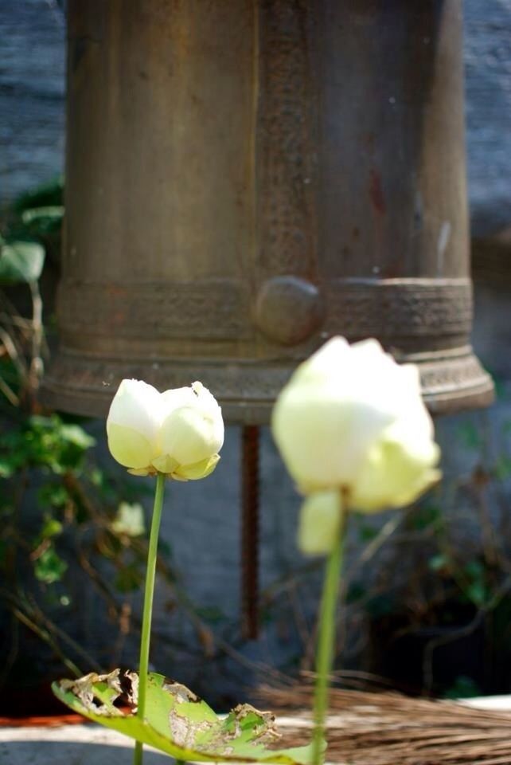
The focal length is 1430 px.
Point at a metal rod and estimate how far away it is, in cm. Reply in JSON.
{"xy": [249, 531], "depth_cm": 154.3}
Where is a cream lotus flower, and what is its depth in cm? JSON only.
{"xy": [356, 428], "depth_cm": 66.8}
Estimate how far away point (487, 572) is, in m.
1.979
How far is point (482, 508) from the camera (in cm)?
199.8
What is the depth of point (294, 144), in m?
1.232
